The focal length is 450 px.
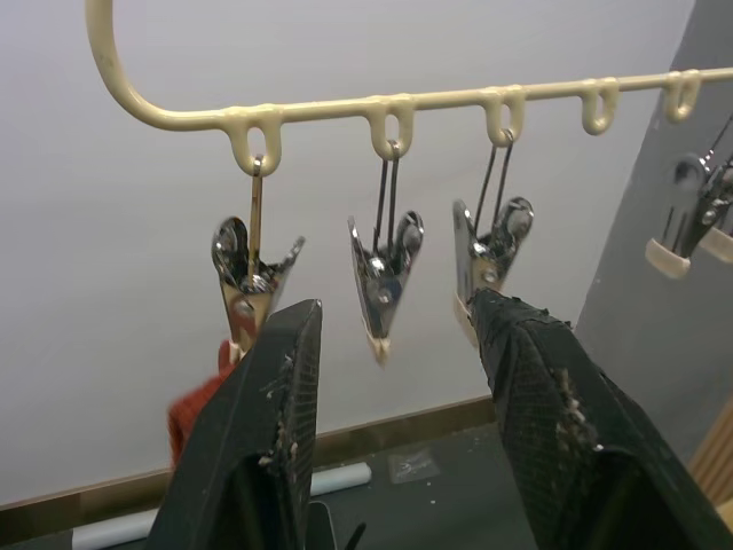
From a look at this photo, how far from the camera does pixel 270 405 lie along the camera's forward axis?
6.5 cm

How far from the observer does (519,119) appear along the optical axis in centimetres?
18.9

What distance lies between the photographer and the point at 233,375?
7.2cm

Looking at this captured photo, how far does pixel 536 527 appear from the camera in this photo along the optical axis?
0.072 m

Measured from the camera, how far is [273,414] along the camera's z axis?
0.063m

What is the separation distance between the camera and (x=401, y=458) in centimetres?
106.8

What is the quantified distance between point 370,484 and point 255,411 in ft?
3.430

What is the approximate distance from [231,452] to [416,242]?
0.136 m

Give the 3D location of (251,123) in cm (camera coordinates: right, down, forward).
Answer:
(-4.2, -5.4, 16.6)

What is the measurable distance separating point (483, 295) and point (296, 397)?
52 millimetres

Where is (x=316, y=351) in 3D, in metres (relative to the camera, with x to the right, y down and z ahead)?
(-0.010, 0.016, 0.090)

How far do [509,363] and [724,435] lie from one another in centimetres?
60.8

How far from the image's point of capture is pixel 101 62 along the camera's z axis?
0.118 meters

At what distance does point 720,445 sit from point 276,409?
651 millimetres

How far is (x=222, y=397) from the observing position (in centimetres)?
6.8

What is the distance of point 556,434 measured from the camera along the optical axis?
2.51 inches

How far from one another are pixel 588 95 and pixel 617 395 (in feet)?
0.596

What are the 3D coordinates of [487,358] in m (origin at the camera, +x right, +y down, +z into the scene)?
(0.025, 0.018, 0.090)
